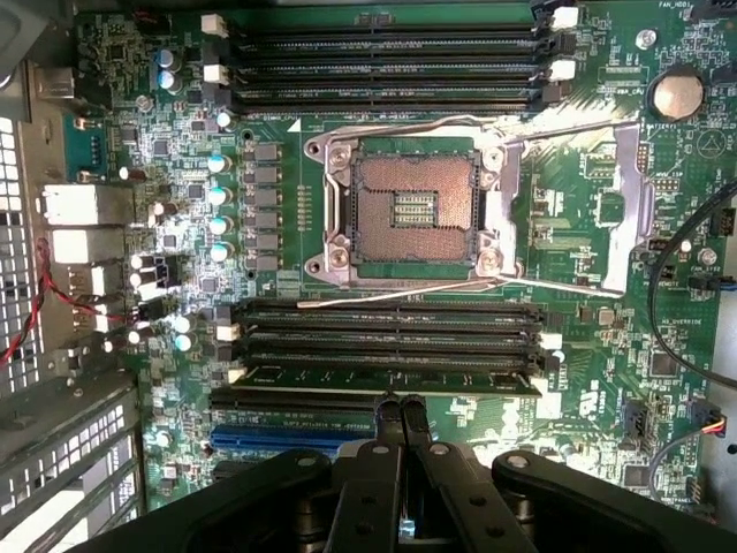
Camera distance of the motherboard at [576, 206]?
That's 0.21 m.

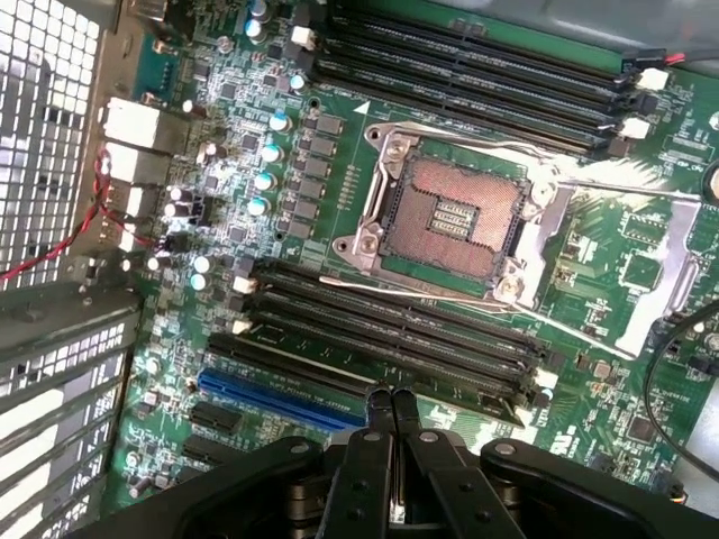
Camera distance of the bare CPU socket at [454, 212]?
That's 0.21 m.

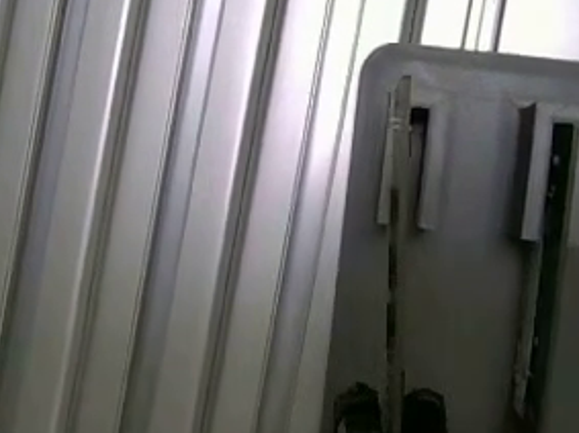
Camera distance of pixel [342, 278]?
That's 0.22 m.

